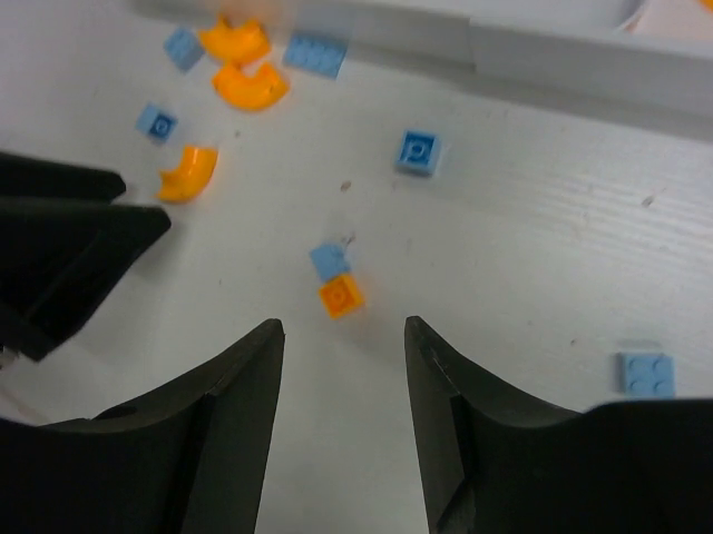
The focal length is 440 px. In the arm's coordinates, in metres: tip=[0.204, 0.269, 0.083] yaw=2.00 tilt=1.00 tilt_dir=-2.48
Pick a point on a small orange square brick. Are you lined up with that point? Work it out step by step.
Small orange square brick: at (341, 296)
Spot straight below the gripper: (391, 321)
Gap right in the picture ≈ -0.021 m
Gap up in the picture ≈ 0.012 m
Picture right, in the arm's axes = (cos(yaw), sin(yaw)) = (cos(2.00), sin(2.00)) = (-0.416, 0.909)
Picture up, in the arm's axes = (-sin(yaw), cos(yaw)) = (-0.909, -0.416)
Move = gap right * picture right + gap up * picture up = -0.021 * (-0.416, 0.909) + 0.012 * (-0.909, -0.416) = (-0.002, -0.024) m
New position = tip + move = (0.204, 0.269) + (-0.002, -0.024) = (0.202, 0.245) m
Length of the move = sqrt((-0.002)^2 + (-0.024)^2) = 0.024 m
Lined up (within 0.02 m)? 0.024 >= 0.02, so no
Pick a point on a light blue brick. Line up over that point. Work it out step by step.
Light blue brick: at (328, 261)
Spot straight below the gripper: (391, 321)
Gap right in the picture ≈ -0.025 m
Gap up in the picture ≈ 0.028 m
Picture right, in the arm's axes = (cos(yaw), sin(yaw)) = (cos(2.00), sin(2.00)) = (-0.416, 0.909)
Picture up, in the arm's axes = (-sin(yaw), cos(yaw)) = (-0.909, -0.416)
Move = gap right * picture right + gap up * picture up = -0.025 * (-0.416, 0.909) + 0.028 * (-0.909, -0.416) = (-0.015, -0.034) m
New position = tip + move = (0.204, 0.269) + (-0.015, -0.034) = (0.189, 0.235) m
Length of the move = sqrt((-0.015)^2 + (-0.034)^2) = 0.037 m
Already lined up (within 0.02 m)? 0.037 >= 0.02, so no
